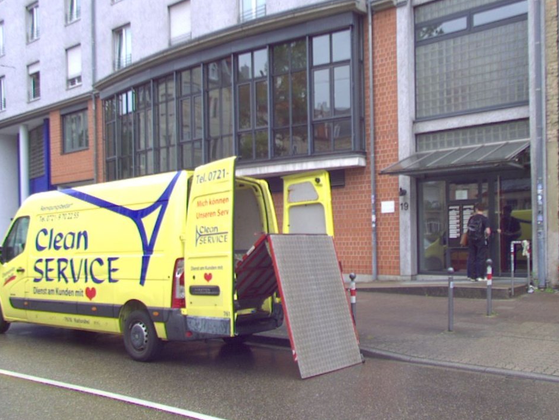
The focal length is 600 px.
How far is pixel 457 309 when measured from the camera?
1066 centimetres

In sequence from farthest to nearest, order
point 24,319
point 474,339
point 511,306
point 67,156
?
point 67,156 → point 511,306 → point 24,319 → point 474,339

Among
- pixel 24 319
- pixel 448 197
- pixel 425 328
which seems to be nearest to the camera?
pixel 425 328

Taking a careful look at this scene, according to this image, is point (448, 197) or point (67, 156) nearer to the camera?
point (448, 197)

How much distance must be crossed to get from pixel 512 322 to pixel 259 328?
4159 mm

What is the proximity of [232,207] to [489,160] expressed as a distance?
7880 millimetres

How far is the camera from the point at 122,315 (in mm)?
8161

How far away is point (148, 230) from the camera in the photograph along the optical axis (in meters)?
7.77

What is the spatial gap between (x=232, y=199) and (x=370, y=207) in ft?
32.0

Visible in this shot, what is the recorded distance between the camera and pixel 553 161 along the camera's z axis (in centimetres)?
1290

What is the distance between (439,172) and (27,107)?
22.9 meters

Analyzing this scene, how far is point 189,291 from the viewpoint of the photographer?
7.18 meters

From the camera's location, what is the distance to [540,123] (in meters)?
13.0

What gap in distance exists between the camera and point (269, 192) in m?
8.71

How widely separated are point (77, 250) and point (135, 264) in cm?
142

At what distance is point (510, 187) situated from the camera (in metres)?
15.5

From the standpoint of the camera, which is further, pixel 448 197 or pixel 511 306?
pixel 448 197

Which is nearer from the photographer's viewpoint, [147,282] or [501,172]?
[147,282]

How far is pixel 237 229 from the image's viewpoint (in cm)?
687

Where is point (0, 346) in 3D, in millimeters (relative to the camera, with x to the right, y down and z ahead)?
(-4632, 2206, 9953)

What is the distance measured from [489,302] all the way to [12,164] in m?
29.0

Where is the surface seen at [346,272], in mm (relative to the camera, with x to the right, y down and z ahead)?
(907, 825, 7977)

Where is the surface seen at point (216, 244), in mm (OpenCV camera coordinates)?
(-716, 391, 6826)
